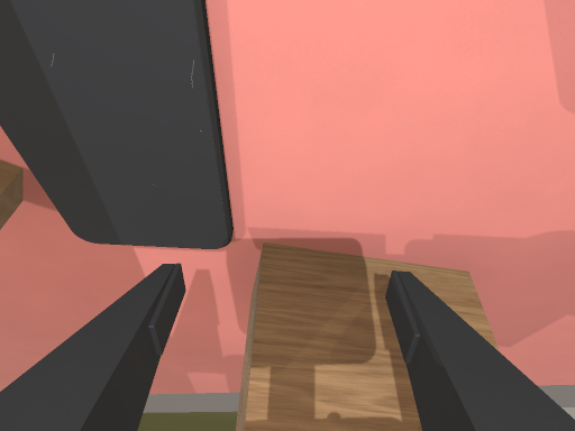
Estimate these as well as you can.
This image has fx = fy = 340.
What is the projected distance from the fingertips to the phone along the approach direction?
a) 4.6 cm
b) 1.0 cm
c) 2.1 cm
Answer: b
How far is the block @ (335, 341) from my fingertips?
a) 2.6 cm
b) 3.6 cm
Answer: b
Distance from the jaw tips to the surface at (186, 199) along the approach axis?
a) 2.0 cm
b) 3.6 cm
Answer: a
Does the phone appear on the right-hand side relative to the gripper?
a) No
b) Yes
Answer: a
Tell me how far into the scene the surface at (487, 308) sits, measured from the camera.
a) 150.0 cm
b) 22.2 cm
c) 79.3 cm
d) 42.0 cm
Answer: b
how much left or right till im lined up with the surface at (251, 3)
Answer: 1.0 cm left
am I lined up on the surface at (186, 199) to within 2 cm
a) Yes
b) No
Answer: b
